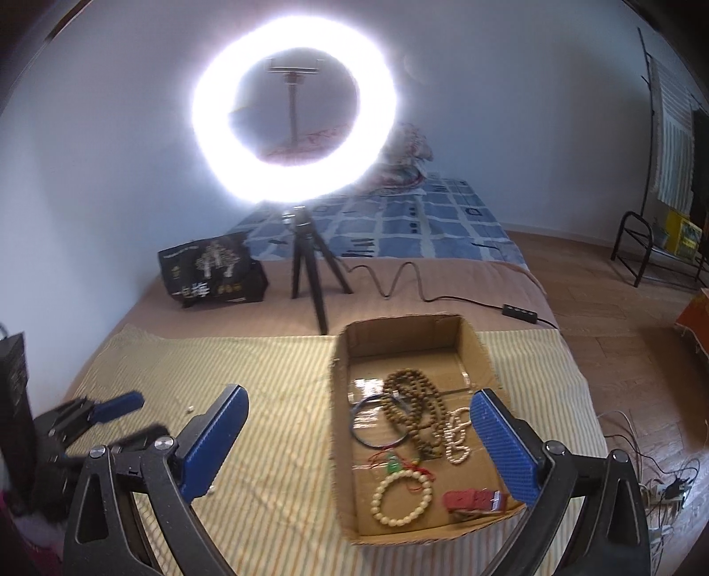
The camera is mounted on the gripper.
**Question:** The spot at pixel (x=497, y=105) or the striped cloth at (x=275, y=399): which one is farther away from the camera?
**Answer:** the spot at pixel (x=497, y=105)

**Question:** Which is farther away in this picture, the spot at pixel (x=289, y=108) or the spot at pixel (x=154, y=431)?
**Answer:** the spot at pixel (x=289, y=108)

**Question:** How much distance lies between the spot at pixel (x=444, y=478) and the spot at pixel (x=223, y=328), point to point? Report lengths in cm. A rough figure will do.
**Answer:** around 43 centimetres

